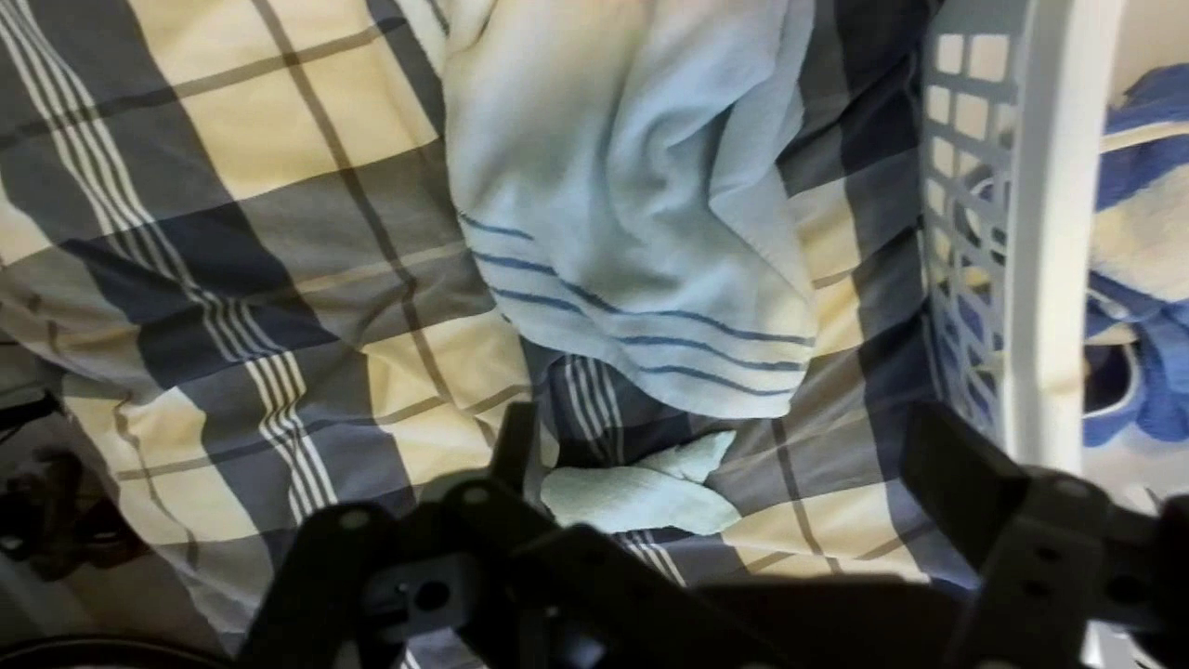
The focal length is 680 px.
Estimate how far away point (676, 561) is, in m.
0.633
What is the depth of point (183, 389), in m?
0.540
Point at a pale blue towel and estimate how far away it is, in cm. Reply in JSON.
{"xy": [625, 110], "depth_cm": 43.3}
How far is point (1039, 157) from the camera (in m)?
0.294
